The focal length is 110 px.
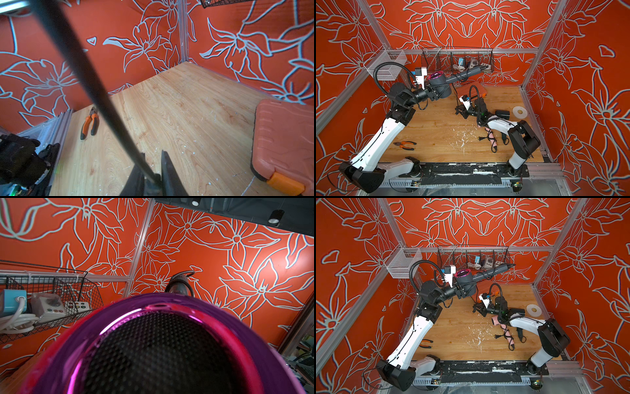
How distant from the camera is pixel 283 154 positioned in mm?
202

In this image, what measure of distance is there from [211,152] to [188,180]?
30.0 cm

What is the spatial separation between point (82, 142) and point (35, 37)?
42.8 cm

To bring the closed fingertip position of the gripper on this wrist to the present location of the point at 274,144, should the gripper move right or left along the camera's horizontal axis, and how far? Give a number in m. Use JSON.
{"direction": "right", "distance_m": 0.241}

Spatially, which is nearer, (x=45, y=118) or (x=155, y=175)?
(x=155, y=175)

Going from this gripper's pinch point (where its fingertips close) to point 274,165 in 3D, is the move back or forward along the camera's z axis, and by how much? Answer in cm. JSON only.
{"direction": "forward", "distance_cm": 10.2}

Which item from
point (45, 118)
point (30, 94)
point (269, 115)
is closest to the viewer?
point (269, 115)

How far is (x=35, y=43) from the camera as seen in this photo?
43.9 centimetres

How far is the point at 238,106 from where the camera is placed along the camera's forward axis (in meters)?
0.423

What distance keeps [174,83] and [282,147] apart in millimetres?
450

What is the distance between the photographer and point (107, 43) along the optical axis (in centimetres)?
54.4

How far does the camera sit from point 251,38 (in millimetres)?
380

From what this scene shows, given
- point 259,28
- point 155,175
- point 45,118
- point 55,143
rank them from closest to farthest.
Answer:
point 155,175
point 259,28
point 55,143
point 45,118

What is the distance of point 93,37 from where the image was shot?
510mm

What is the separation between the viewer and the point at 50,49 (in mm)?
466

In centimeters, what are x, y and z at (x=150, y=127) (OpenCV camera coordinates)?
(-1.0, 11.2, 40.6)

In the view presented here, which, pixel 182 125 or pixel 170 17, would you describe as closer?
pixel 182 125

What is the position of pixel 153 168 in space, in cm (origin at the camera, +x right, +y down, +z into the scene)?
(0.1, 18.5, 29.8)

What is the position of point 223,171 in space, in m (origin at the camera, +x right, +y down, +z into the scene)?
(0.173, 0.173, 0.269)

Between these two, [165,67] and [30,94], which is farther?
[165,67]

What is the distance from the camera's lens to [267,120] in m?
0.256

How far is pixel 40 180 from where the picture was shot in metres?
0.310

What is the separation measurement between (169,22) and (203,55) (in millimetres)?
264

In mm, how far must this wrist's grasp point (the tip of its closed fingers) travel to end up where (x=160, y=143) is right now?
277

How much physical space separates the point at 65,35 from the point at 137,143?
36.9 cm

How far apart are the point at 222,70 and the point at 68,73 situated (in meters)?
0.739

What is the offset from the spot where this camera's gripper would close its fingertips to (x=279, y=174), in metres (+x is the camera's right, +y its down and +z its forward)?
(0.217, 0.077, 0.094)
